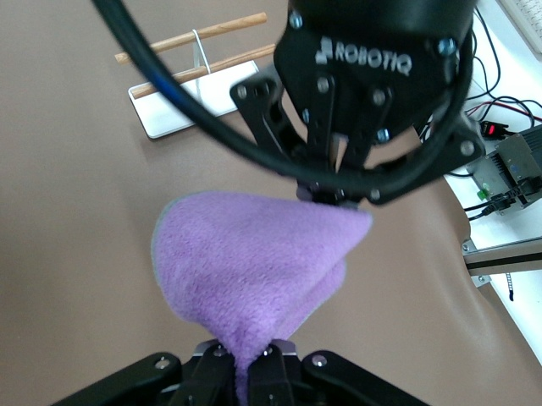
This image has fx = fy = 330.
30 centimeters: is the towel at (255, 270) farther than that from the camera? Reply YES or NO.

NO

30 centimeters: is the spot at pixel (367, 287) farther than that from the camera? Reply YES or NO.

YES

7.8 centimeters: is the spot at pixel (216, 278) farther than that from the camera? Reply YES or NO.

YES

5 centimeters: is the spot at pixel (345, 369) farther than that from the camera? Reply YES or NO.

YES

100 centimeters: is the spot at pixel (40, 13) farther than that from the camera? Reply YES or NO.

NO

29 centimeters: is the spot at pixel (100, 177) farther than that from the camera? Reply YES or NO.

YES

